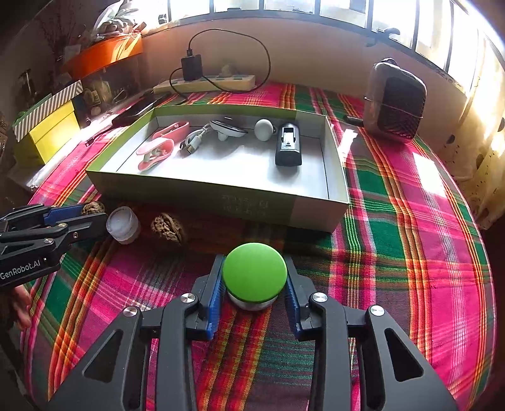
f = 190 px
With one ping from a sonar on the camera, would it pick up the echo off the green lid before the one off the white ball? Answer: yes
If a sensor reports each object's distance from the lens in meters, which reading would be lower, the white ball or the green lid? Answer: the green lid
